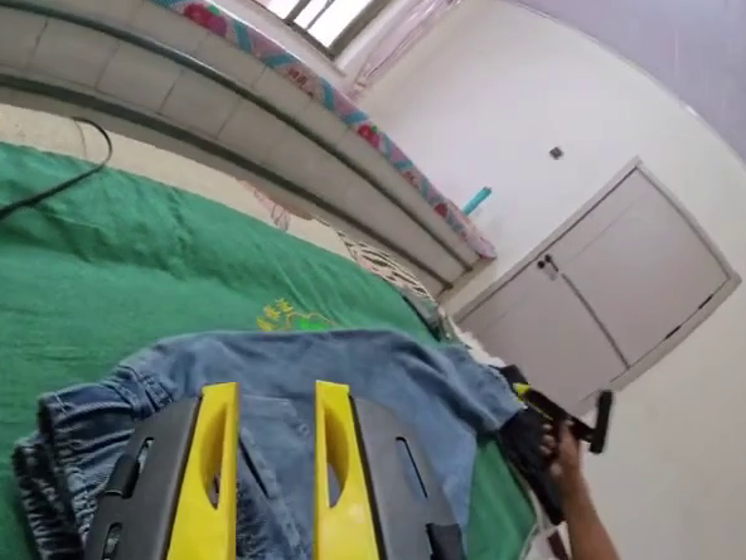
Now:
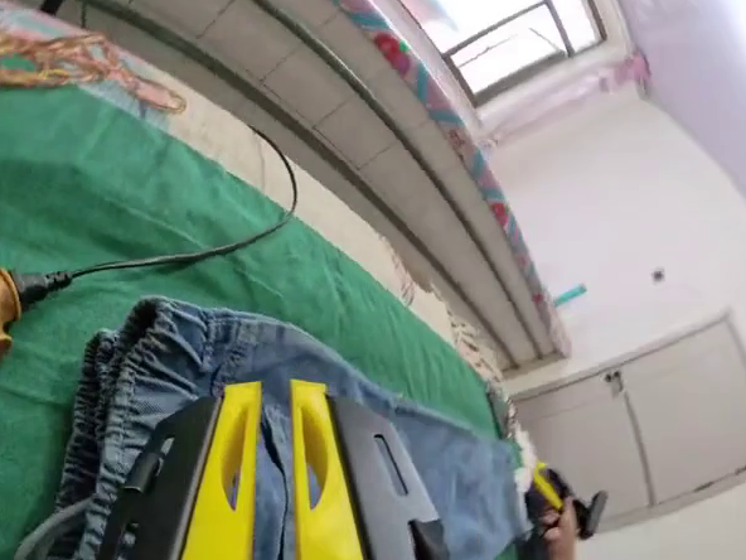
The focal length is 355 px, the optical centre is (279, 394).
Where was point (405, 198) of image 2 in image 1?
[270, 151]
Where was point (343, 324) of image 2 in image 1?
[186, 243]
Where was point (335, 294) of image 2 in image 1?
[171, 219]
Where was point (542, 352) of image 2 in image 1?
[468, 263]
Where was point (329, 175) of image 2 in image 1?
[189, 154]
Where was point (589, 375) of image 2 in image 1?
[521, 268]
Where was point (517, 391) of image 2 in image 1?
[457, 309]
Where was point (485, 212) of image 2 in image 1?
[355, 139]
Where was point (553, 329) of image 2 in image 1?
[470, 236]
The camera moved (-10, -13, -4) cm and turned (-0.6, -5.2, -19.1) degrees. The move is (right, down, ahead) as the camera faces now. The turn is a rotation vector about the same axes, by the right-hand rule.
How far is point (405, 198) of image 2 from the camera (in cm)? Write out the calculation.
In image 1: (270, 151)
Lens distortion: too large to triangulate
Depth: about 115.6 cm
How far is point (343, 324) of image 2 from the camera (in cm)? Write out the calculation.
In image 1: (186, 243)
Lens distortion: too large to triangulate
Depth: about 47.6 cm
